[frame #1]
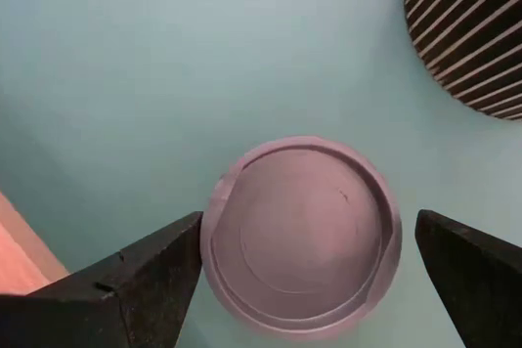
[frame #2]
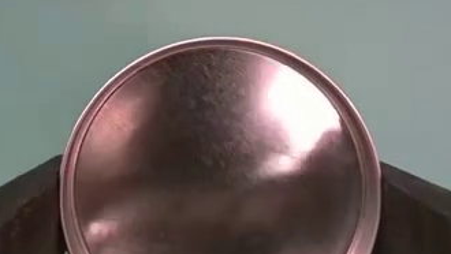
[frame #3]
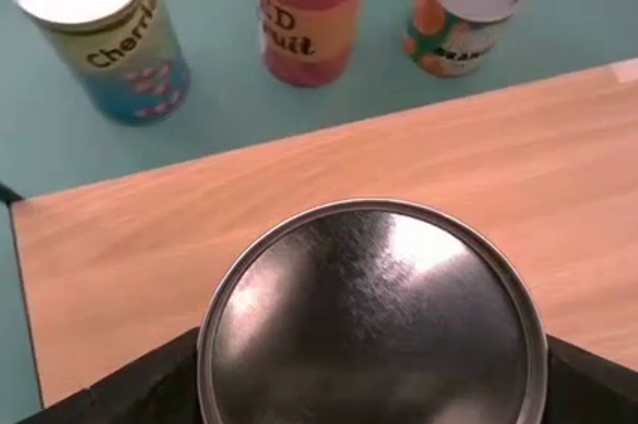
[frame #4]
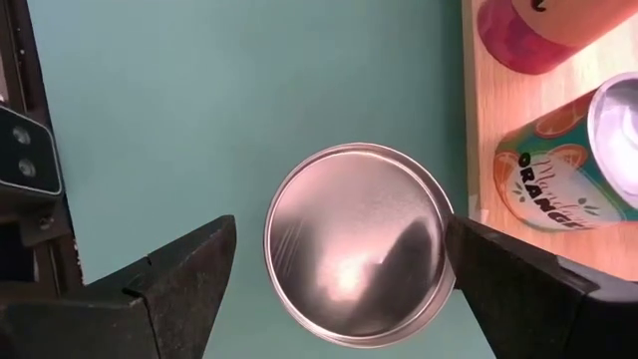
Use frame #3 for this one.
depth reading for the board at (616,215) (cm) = 27.2
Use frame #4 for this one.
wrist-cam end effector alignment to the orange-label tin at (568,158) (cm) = right 9.6, up 1.6
